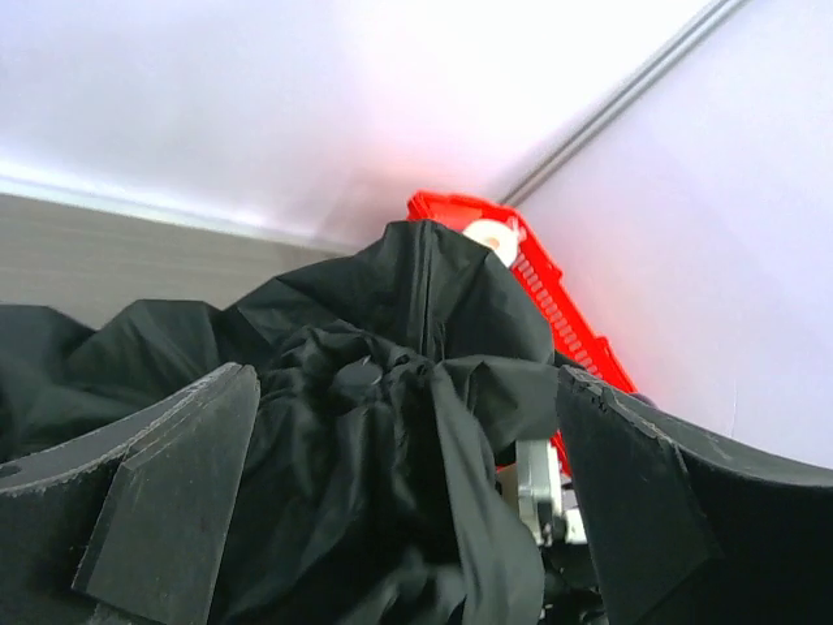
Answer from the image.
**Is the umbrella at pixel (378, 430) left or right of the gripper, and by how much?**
left by 1.6 centimetres

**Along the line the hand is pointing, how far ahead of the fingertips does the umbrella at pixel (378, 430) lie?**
about 3.8 centimetres

